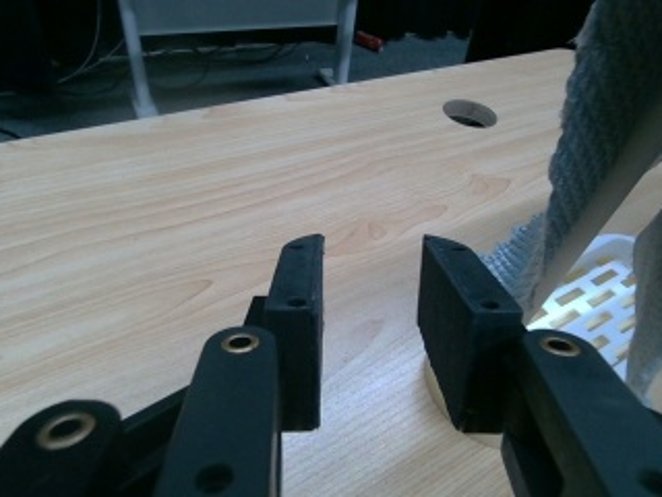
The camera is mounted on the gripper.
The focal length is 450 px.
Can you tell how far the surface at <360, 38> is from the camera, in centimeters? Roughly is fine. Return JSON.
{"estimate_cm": 208}
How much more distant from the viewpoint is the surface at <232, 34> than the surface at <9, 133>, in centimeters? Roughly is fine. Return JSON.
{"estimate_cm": 51}
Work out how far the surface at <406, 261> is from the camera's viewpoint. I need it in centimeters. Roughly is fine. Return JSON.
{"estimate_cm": 27}
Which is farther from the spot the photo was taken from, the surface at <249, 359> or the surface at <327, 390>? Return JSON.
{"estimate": "surface at <327, 390>"}
